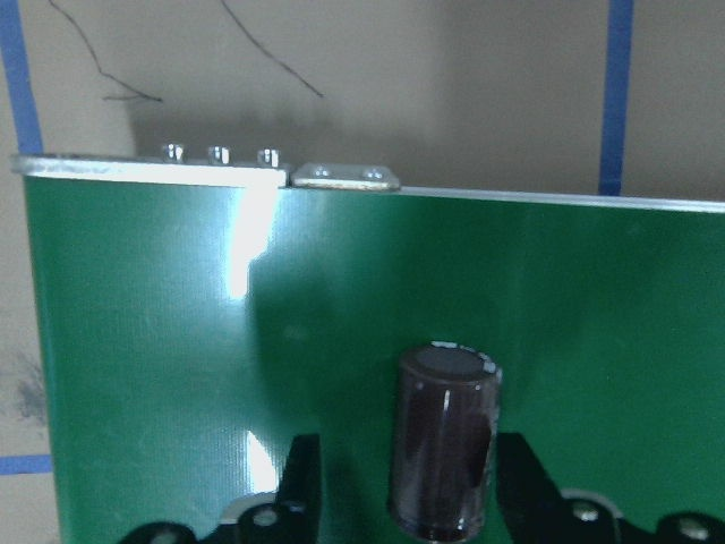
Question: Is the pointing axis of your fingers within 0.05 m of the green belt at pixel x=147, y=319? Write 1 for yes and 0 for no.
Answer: 0

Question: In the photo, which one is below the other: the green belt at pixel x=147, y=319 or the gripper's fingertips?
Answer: The gripper's fingertips.

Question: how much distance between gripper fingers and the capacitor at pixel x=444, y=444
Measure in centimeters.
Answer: approx 2.1 cm

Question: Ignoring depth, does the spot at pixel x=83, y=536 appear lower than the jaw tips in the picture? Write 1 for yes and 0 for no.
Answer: 1.

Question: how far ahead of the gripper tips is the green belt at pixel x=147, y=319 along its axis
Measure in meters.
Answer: 0.007 m forward.

